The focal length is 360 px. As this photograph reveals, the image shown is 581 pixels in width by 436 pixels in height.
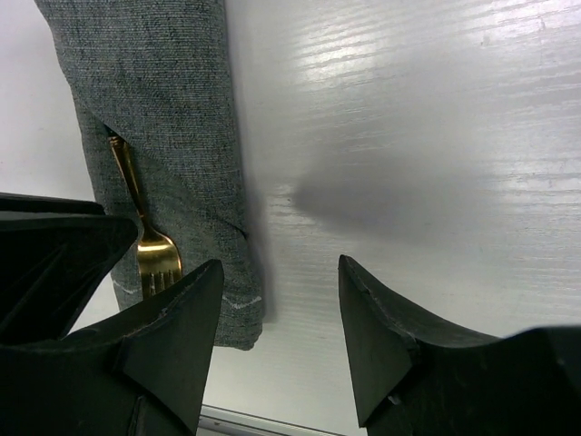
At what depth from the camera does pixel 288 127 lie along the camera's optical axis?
164mm

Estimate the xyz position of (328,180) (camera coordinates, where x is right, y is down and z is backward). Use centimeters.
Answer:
(1.7, -1.9, -16.7)

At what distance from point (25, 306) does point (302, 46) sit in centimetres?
14.8

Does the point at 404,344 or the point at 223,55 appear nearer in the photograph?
the point at 404,344

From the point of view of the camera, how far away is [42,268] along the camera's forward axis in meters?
0.134

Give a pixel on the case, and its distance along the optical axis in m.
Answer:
(172,109), 0.159 m

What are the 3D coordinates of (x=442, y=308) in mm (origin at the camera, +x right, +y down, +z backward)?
(71, 42, -169)

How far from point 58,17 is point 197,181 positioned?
0.092 meters

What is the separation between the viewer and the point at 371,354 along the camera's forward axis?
8.5cm

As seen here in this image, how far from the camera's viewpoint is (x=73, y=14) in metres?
0.152

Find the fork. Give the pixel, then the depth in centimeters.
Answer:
(156, 259), 19.9 centimeters

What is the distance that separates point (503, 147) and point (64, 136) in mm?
237

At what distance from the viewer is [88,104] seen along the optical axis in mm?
166

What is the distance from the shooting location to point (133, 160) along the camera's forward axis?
0.185 metres

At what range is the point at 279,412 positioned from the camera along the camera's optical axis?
0.784 feet

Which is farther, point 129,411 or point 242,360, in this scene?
point 242,360

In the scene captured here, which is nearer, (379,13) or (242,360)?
(379,13)

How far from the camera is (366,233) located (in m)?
0.170

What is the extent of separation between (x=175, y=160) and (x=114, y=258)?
0.053 meters
